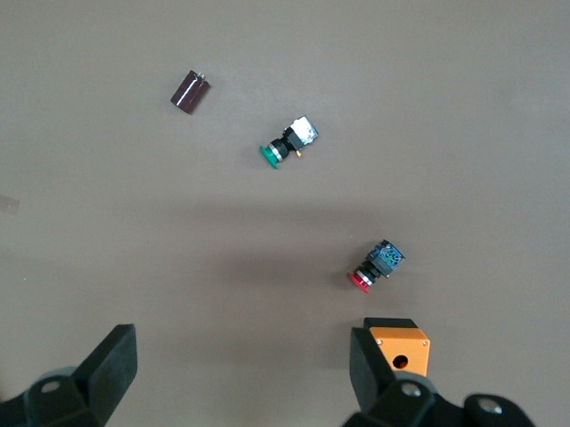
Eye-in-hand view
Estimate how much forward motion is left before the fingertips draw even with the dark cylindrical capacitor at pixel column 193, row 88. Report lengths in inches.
13.7in
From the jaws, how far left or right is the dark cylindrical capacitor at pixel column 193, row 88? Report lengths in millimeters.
Left by 89mm
